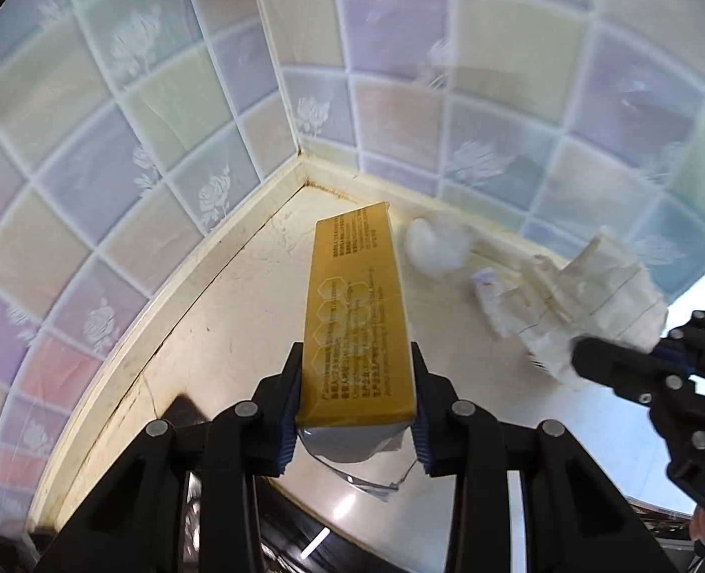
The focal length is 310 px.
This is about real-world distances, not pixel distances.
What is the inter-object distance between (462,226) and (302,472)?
12.82 inches

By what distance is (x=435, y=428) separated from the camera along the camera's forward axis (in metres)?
0.075

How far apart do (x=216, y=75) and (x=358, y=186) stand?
23.0cm

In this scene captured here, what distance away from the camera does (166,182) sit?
26.6cm

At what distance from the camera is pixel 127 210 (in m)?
0.241

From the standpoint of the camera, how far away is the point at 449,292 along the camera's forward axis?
1.148 ft

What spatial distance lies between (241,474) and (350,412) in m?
0.040

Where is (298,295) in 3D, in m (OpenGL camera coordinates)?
(-0.065, -0.011, -0.373)

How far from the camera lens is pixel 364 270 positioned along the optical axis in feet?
0.427

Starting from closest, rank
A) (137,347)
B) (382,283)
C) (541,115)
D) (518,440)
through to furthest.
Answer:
1. (518,440)
2. (382,283)
3. (541,115)
4. (137,347)

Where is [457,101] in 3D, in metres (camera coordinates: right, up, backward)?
(0.093, 0.164, -0.227)

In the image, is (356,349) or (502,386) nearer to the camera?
(356,349)

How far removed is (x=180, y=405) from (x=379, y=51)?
1.455 feet

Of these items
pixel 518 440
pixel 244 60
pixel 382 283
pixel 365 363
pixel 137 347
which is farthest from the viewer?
pixel 137 347

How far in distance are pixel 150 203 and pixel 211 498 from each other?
30.7cm

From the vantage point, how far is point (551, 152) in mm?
209

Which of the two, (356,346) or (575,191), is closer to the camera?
(356,346)

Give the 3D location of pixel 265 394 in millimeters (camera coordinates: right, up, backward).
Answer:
(-27, -33, -89)

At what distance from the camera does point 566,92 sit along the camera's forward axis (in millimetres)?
158

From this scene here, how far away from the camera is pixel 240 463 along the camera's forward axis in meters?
0.059

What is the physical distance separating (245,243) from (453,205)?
10.72 inches

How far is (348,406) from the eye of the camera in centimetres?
8.9

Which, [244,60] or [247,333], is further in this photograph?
[247,333]
